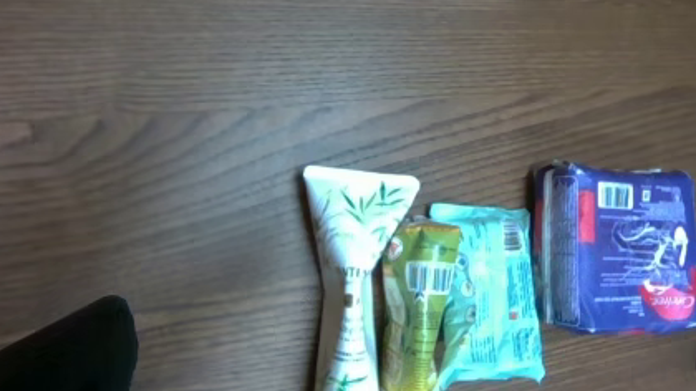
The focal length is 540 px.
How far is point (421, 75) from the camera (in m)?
0.42
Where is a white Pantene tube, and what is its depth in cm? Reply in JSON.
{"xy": [360, 201], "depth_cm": 36.5}
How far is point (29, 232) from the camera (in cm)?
31.9
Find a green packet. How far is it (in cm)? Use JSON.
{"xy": [493, 335], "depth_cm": 37.0}
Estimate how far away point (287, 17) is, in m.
0.39
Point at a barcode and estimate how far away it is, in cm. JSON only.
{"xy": [430, 275], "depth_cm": 34.3}
